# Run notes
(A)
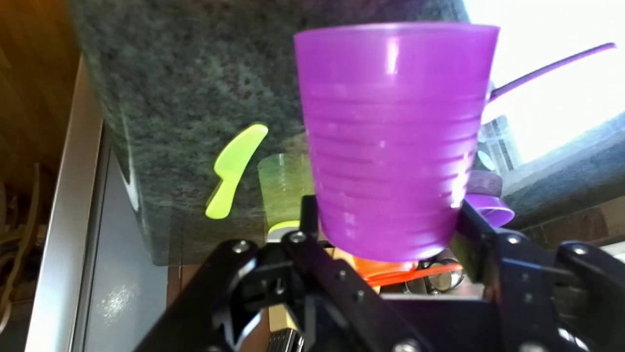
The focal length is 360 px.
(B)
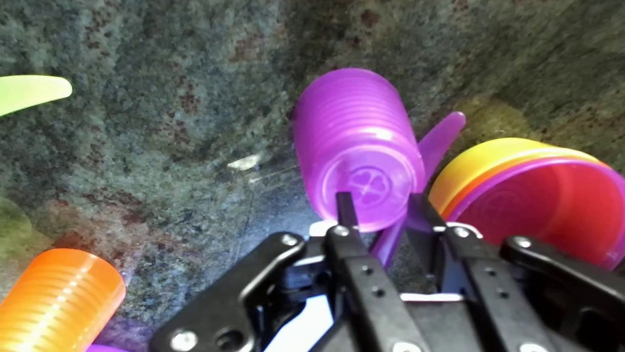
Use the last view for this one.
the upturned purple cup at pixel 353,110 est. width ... 6 cm
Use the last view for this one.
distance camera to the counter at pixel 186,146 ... 25 cm
